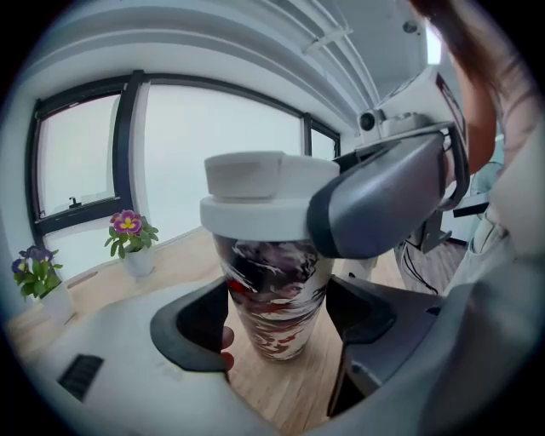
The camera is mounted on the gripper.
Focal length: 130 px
Which has the larger distance to the camera, the spot at pixel (176, 238) or the patterned travel cup at (274, 276)?
spot at pixel (176, 238)

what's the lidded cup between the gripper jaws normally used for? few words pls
Holding drinks

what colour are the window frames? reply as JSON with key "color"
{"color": "black"}

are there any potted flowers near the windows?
Yes, there are potted flowers near the windows.

